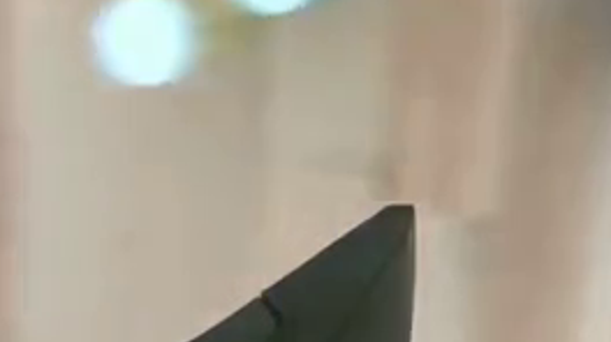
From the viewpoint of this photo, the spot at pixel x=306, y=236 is 0.29 m away.
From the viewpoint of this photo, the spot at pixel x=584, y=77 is 0.25 m away.
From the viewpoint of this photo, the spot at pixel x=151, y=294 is 0.31 m away.
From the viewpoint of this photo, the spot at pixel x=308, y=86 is 0.28 m away.
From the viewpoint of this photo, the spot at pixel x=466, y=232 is 0.28 m away.
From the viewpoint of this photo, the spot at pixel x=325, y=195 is 0.29 m away.
